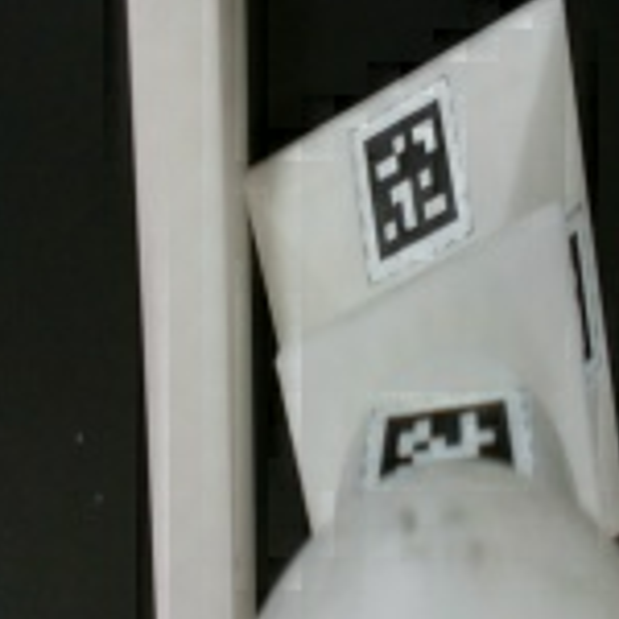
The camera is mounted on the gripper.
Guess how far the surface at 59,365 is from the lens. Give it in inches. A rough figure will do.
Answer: ~8 in.
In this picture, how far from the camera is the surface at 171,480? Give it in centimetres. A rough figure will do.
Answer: ~17 cm.
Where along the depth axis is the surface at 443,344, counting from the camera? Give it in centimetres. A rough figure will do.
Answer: ~14 cm.
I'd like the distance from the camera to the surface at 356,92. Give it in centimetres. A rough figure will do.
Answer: ~18 cm.
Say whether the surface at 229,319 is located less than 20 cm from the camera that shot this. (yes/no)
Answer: Yes.
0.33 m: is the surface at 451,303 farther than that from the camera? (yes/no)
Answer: No.
